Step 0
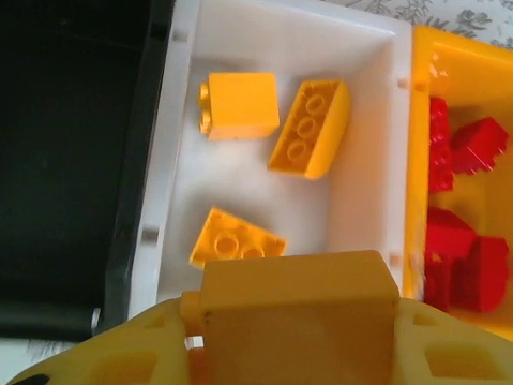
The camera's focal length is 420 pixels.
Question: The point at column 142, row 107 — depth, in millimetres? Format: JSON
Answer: {"answer_mm": 179}

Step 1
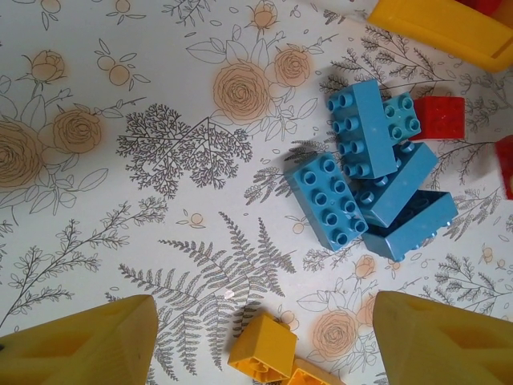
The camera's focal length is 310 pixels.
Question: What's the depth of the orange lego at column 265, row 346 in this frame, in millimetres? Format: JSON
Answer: {"answer_mm": 200}

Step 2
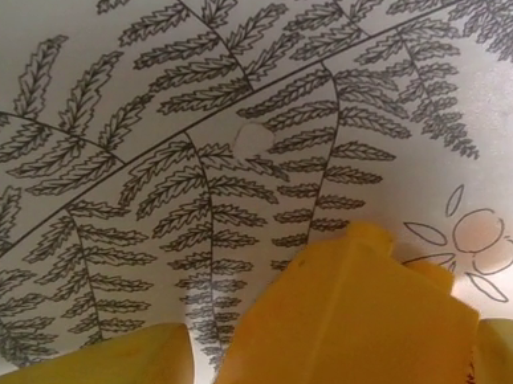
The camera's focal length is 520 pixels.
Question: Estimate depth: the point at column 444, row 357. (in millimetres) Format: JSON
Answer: {"answer_mm": 86}

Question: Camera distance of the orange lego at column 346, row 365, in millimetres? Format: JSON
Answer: {"answer_mm": 80}

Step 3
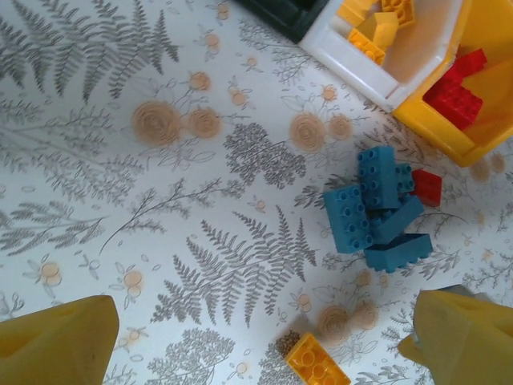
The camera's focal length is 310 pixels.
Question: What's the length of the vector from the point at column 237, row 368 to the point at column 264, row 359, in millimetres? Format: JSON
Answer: {"answer_mm": 25}

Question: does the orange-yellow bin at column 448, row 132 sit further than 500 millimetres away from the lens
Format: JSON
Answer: {"answer": false}

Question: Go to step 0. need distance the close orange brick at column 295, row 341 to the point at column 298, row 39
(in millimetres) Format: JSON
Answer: {"answer_mm": 179}

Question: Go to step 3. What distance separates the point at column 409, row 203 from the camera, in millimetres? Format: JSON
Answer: {"answer_mm": 319}

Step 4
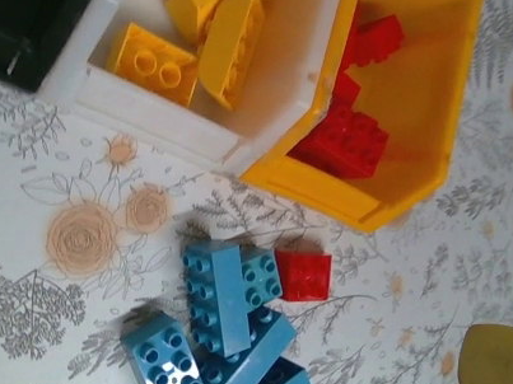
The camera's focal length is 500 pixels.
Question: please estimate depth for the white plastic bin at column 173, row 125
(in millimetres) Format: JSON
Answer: {"answer_mm": 256}

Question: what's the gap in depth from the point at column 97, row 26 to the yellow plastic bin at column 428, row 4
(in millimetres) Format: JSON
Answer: {"answer_mm": 154}

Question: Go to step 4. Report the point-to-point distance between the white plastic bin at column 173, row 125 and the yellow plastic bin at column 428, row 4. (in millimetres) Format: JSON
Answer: {"answer_mm": 216}

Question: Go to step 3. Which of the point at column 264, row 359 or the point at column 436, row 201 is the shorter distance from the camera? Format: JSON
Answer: {"answer": "point at column 264, row 359"}

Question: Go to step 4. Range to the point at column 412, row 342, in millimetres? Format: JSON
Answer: {"answer_mm": 441}

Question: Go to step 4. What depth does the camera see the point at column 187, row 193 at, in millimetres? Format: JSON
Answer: {"answer_mm": 308}

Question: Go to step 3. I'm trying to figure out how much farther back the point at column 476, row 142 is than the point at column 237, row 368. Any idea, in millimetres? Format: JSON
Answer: {"answer_mm": 81}

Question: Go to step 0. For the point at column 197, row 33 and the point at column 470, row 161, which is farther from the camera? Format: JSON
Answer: {"answer": "point at column 470, row 161"}

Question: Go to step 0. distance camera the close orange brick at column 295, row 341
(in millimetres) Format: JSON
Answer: {"answer_mm": 85}

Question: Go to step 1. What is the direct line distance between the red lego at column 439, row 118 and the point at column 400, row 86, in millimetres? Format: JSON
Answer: {"answer_mm": 39}

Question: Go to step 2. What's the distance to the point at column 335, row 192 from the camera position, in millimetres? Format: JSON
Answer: {"answer_mm": 93}

